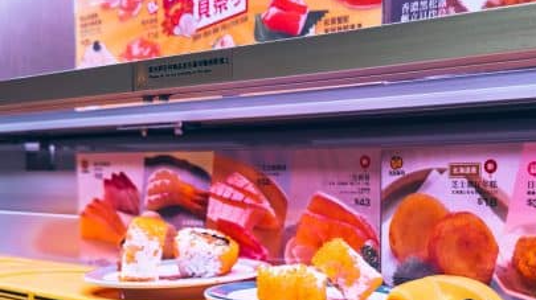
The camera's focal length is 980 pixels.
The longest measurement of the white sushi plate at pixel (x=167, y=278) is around 0.164 meters.
